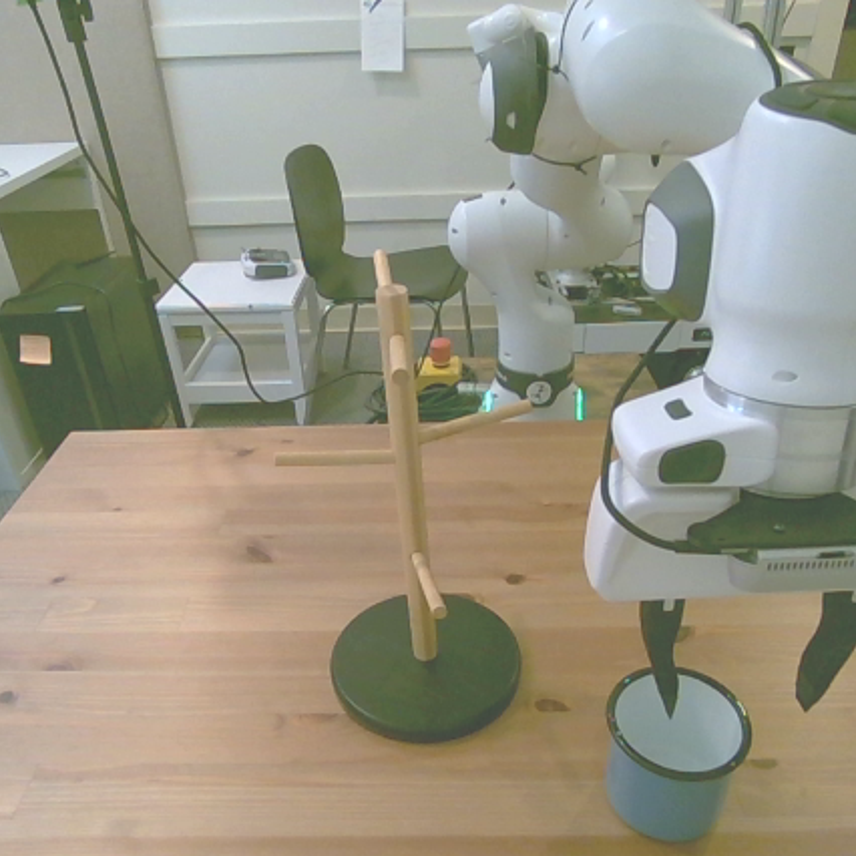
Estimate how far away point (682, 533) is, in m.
0.421
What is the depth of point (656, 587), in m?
0.438
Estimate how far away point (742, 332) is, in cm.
37.0
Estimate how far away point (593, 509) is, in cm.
43.3
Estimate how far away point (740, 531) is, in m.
0.419
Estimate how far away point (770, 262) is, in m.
0.343
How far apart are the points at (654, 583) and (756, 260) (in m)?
0.180
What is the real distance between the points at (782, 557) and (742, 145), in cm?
21.3
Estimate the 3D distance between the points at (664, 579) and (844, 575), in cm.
9.9
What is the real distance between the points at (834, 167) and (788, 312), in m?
0.060
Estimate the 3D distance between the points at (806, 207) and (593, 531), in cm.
18.7
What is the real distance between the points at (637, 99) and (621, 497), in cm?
33.0
